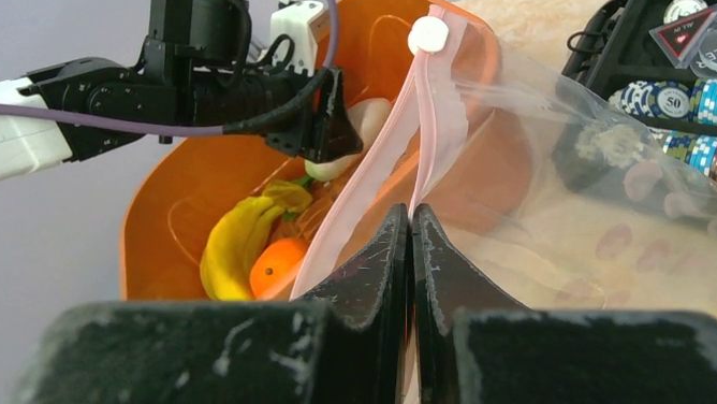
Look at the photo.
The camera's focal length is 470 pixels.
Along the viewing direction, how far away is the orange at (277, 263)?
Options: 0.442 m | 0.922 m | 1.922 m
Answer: 0.442 m
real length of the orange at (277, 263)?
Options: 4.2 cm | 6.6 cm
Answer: 6.6 cm
